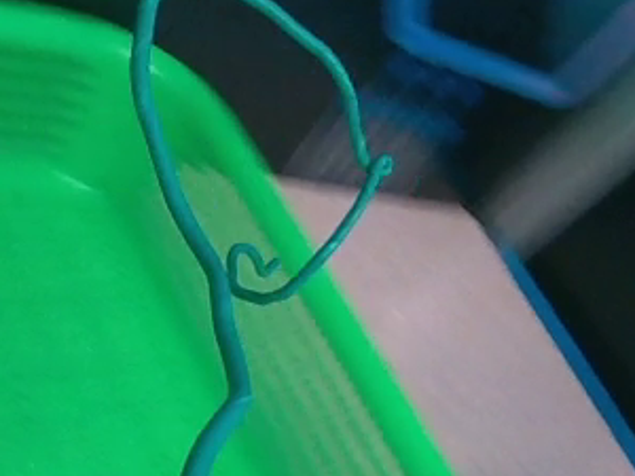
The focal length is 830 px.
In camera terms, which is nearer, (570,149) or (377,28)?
(377,28)

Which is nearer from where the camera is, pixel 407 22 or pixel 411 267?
pixel 407 22

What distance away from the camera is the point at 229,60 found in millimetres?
561

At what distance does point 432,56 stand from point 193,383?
0.326 metres

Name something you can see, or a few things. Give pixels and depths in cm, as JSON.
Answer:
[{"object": "bright green basket", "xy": [24, 388], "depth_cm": 39.1}]

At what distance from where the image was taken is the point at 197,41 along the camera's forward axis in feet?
1.761

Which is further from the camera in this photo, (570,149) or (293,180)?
(570,149)

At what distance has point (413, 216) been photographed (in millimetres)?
783

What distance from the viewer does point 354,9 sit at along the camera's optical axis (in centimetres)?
57.8

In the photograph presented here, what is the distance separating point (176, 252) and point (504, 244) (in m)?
0.463

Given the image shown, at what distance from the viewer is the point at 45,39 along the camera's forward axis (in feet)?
1.474

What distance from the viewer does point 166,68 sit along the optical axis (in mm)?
496

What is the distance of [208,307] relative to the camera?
46.9 cm

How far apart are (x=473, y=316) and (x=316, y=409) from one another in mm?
328

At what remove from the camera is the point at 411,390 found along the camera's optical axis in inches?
23.51

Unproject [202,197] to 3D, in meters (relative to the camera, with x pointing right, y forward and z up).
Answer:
(-0.068, 0.486, 0.023)

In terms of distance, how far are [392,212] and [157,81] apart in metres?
0.323

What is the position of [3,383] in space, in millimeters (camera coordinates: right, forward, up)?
(-154, 385, -71)
